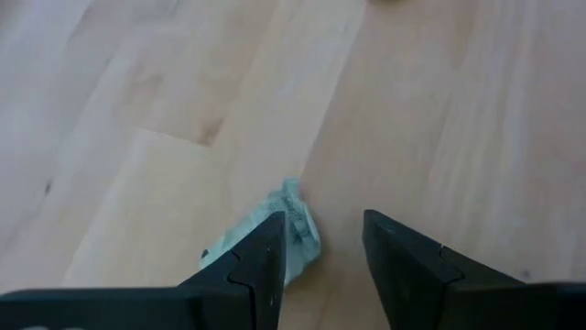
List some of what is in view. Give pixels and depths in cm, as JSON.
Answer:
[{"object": "crumpled sachet", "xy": [301, 240], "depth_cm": 10.4}]

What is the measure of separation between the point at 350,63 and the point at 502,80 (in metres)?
0.055

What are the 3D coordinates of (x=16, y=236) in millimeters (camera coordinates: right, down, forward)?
(-137, 34, 145)

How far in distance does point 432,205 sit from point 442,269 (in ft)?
0.127

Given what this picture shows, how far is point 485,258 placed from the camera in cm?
9.0

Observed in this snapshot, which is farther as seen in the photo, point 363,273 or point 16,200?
point 16,200

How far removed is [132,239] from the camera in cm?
12.6

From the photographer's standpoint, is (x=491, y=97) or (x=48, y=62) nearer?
(x=491, y=97)

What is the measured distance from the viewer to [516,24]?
0.108 metres

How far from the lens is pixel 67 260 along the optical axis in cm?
13.2

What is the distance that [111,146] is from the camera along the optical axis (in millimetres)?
145

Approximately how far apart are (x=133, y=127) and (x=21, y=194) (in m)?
0.071

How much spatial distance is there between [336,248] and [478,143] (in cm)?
6.0

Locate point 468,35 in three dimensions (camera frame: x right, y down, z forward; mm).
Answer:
(66, -50, 112)

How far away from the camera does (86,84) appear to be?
6.40 inches

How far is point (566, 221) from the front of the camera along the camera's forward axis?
8.7 cm

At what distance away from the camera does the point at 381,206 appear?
0.103 metres

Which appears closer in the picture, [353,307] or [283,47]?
[353,307]
